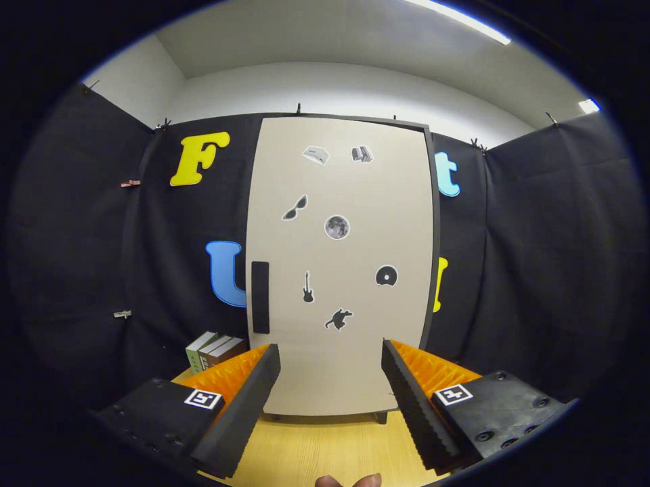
The Euclidean distance from the cabinet door at pixel (359, 379) to the books at pixel (214, 351) measures 39.1 centimeters.
The real-world distance between point (423, 291) and point (174, 178) is approximately 111.2 centimeters.
Between point (170, 350) and point (351, 337), the distance is 97.8 centimeters.
